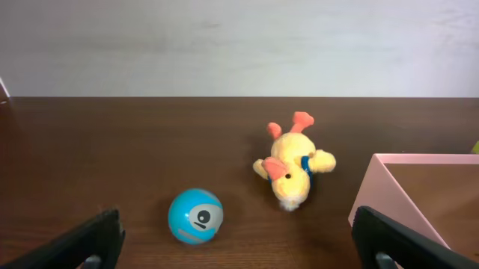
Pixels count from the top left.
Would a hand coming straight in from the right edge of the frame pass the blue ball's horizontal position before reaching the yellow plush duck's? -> no
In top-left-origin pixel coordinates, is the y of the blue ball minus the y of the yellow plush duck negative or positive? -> positive
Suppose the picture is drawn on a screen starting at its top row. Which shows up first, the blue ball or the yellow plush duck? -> the yellow plush duck
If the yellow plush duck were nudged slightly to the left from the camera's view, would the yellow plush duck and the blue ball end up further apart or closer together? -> closer together
